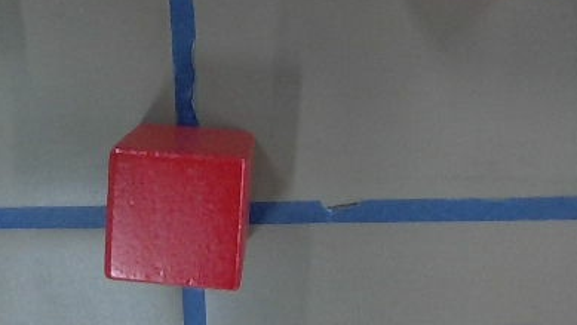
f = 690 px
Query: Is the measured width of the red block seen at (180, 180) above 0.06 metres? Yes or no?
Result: No
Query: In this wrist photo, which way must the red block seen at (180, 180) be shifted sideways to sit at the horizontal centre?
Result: Right
